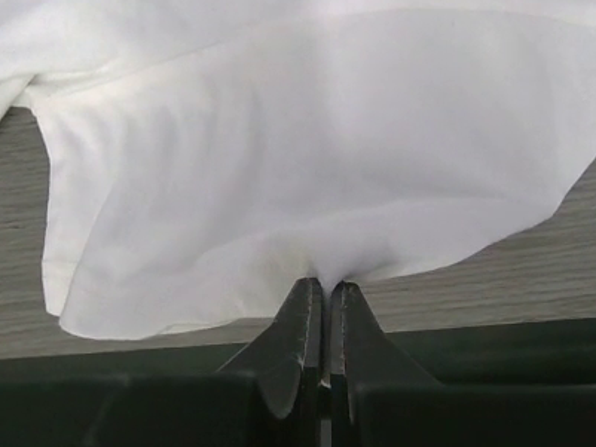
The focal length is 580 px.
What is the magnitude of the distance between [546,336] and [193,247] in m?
0.145

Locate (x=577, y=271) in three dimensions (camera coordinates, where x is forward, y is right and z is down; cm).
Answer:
(21.6, 10.8, 1.8)

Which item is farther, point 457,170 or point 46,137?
point 46,137

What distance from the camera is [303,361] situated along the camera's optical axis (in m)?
0.092

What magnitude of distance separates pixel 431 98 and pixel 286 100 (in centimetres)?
5.3

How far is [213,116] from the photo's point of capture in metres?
0.222

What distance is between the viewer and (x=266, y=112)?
0.218 m

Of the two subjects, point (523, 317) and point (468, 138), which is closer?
point (468, 138)

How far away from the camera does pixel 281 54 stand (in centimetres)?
21.3

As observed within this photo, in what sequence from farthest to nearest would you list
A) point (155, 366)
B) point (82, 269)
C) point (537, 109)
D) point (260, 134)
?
point (155, 366), point (82, 269), point (260, 134), point (537, 109)

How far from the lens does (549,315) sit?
22.3 cm

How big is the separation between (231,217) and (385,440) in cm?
19.7

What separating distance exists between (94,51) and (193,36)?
3.9 centimetres

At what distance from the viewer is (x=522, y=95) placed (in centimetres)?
20.0

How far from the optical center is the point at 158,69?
222 millimetres

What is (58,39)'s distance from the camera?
0.742 ft

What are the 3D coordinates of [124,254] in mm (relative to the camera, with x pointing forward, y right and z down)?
(237, -69, 12)

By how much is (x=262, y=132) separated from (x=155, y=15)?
0.190ft

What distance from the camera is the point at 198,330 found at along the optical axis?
254 mm

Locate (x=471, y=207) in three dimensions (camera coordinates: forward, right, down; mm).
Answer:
(206, 63, -6)

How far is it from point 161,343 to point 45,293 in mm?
54

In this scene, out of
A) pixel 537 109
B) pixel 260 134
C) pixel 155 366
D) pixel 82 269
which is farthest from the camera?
pixel 155 366
